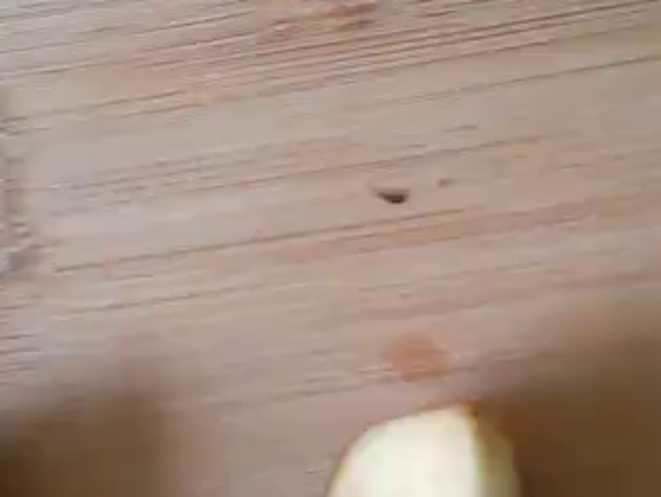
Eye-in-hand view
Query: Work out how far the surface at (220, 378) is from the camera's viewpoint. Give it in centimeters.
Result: 11.2 cm.
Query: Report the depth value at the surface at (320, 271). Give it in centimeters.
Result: 11.2 cm.
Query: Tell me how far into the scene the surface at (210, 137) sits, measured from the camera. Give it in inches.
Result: 4.5 in.
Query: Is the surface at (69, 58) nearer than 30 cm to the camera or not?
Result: Yes.
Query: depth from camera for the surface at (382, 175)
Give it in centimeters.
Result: 11.2 cm.
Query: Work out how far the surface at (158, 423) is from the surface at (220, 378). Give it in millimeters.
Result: 12 mm.
